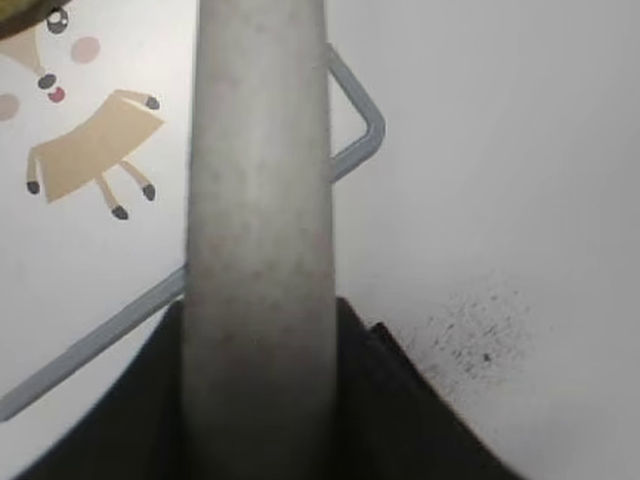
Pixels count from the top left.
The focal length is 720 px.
the surface at (287, 278) camera depth (cm): 9.0
depth reading for the surface at (463, 247) (cm): 32.2
est. distance the surface at (526, 275) to the surface at (287, 278) (cm): 25.2
the surface at (419, 123) z-depth (cm): 31.6
the surface at (56, 16) distance to camera (cm): 30.2
the surface at (526, 275) camera distance (cm): 32.4
